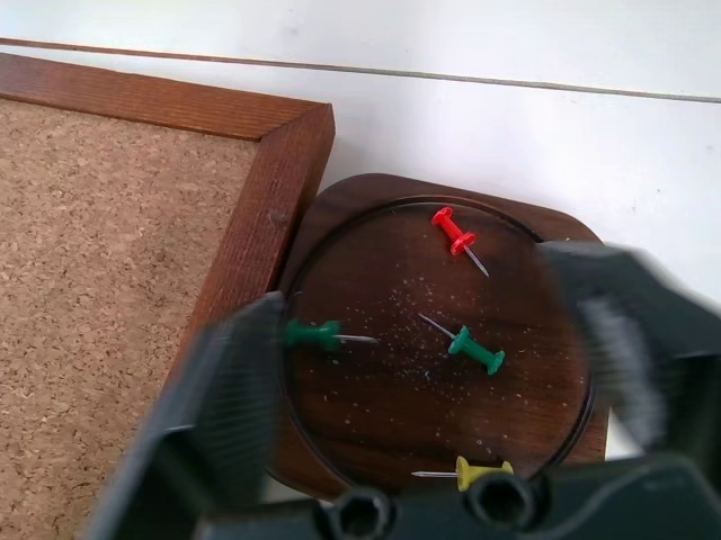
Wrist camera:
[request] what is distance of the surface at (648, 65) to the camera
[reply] Around 8.5 inches.
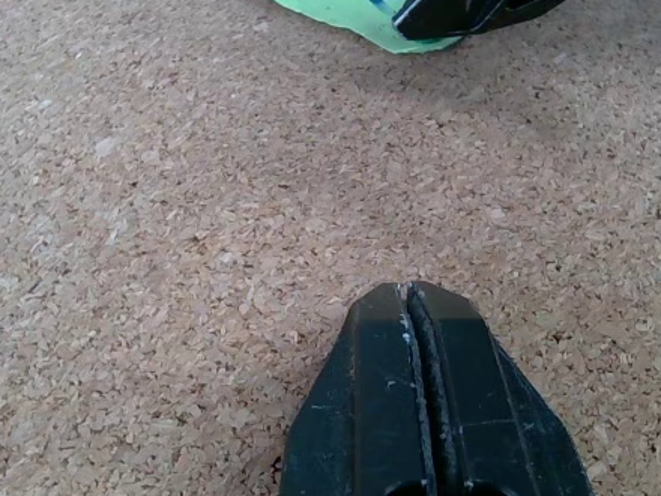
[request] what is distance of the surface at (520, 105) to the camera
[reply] Around 5.4 inches.
